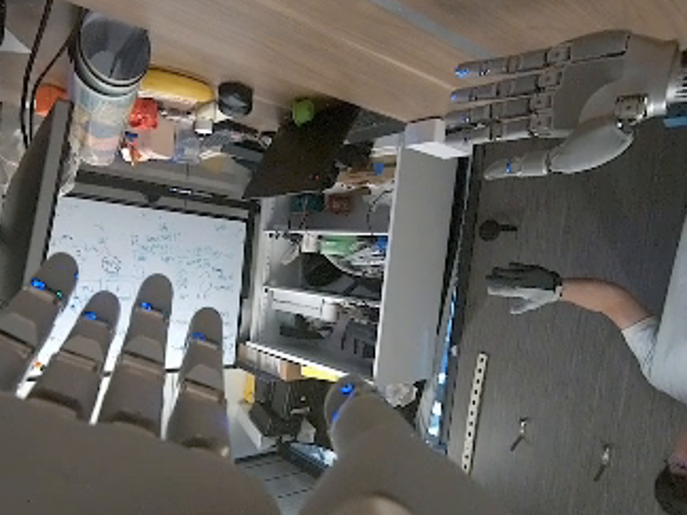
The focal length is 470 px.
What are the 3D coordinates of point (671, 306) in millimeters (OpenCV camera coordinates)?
(848, 137, 1539)

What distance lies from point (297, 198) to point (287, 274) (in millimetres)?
413

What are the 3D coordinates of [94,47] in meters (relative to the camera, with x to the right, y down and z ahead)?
(-0.360, -0.284, 0.644)

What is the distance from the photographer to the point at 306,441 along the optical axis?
2867 millimetres

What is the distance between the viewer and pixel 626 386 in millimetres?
2023

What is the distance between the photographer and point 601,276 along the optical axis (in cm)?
211.1

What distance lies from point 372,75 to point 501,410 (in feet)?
6.192

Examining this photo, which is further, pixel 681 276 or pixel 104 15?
pixel 681 276

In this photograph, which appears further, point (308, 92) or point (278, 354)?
point (278, 354)

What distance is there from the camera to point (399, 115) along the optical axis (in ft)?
3.329

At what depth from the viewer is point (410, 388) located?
2449 millimetres

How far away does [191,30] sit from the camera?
65.1 centimetres

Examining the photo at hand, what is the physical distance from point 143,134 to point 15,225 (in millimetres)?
542

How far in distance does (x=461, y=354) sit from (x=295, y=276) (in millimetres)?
958

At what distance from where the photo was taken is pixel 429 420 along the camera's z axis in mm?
2569

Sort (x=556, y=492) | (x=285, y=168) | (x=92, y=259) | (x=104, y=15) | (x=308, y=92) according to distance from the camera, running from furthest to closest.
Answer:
(x=556, y=492)
(x=92, y=259)
(x=285, y=168)
(x=308, y=92)
(x=104, y=15)

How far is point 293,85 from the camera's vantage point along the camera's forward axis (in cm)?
94.8

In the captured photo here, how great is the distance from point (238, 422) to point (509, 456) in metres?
1.488

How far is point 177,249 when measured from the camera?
220.6 cm

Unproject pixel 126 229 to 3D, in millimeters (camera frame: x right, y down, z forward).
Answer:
(-995, -126, 2011)

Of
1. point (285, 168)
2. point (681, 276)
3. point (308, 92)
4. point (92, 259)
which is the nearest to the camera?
point (308, 92)

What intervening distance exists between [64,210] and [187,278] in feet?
2.192
